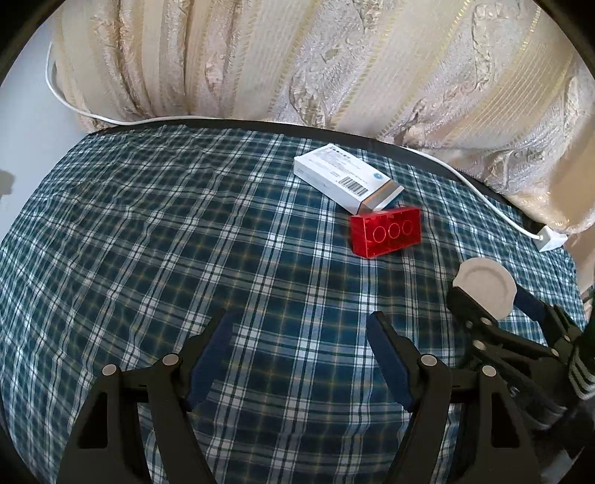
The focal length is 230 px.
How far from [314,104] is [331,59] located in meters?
0.076

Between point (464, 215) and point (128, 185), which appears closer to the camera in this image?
point (128, 185)

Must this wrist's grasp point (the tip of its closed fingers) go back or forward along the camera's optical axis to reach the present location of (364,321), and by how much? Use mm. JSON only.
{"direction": "forward", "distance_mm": 19}

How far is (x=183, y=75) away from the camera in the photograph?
231 millimetres

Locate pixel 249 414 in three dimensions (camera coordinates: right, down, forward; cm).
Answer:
(-2.8, 9.3, 10.7)

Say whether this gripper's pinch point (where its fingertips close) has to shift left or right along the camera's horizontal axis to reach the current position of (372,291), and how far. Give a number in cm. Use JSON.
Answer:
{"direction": "right", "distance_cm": 5.5}

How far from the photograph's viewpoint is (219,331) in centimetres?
9.1

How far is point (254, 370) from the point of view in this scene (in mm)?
123

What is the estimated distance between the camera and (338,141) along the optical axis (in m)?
0.288

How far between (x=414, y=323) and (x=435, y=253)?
0.081 meters

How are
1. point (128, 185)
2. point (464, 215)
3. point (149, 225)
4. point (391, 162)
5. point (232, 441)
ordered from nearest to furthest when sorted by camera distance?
point (232, 441), point (149, 225), point (128, 185), point (464, 215), point (391, 162)

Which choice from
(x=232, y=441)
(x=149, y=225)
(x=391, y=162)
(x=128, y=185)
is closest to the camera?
(x=232, y=441)

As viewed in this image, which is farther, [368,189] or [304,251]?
[368,189]

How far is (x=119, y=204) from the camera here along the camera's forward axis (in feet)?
0.603

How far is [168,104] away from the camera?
26.9 cm

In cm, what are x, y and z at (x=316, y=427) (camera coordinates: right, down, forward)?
(1.1, 10.2, 10.5)

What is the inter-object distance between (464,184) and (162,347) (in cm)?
42.5

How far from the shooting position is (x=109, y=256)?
15.0 cm

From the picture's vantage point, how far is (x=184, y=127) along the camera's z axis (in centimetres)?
27.5

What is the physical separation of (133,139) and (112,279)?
9.78 inches

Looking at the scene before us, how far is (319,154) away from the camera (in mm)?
225

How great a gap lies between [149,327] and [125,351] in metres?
0.027

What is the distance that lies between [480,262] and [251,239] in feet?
0.652

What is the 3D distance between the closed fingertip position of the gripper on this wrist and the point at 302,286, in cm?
3.2

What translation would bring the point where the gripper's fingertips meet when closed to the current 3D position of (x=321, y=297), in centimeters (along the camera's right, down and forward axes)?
(1.6, -0.4, 2.7)

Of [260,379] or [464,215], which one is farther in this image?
[464,215]

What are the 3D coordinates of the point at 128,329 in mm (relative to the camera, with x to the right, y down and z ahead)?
(-119, 54, 122)
